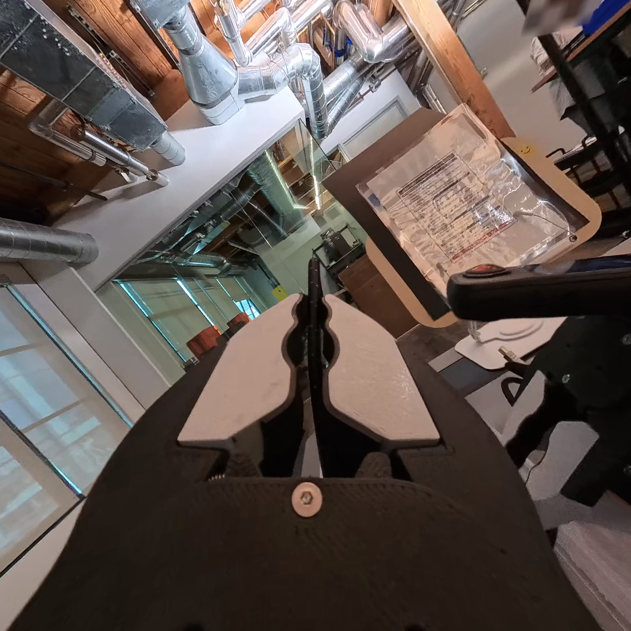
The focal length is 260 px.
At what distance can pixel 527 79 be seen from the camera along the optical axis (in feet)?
13.157

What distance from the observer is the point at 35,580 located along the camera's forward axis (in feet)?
5.315

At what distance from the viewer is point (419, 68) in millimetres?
3464

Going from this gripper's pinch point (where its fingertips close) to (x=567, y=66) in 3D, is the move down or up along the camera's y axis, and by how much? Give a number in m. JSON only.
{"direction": "up", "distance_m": 1.315}

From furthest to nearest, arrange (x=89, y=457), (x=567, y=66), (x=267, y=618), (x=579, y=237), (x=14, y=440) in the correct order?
(x=89, y=457) → (x=14, y=440) → (x=567, y=66) → (x=579, y=237) → (x=267, y=618)

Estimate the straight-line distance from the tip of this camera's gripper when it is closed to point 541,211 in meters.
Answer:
0.519

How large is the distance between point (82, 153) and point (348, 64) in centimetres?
280.7

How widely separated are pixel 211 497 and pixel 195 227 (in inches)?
166.00

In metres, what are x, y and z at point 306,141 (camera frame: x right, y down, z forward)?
(-0.096, -1.920, 2.921)

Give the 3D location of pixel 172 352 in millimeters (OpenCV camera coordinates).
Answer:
(-2170, 557, 4022)

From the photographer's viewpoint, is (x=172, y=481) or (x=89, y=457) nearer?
(x=172, y=481)

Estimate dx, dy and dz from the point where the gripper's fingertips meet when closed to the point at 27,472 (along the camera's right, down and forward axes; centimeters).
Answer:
(-210.0, 115.5, 178.9)

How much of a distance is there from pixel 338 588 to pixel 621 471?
169mm

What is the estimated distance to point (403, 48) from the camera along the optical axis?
2775 millimetres

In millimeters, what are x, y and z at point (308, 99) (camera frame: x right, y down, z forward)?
(-76, -2222, 2726)

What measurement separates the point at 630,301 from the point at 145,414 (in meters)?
0.206

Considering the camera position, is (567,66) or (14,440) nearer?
(567,66)

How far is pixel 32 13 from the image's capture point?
3.889ft

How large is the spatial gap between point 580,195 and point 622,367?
48.0 cm

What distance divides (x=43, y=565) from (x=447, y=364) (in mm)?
2735

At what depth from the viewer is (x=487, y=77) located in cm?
406.3

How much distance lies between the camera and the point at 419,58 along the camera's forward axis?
10.951 feet

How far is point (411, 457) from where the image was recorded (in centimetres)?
6.1

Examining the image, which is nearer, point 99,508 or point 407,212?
point 99,508

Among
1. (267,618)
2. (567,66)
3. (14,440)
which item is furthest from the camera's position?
(14,440)

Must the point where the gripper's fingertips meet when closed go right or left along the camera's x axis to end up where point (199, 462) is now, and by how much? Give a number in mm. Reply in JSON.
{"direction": "left", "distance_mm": 26}

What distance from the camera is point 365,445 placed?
6.6 centimetres
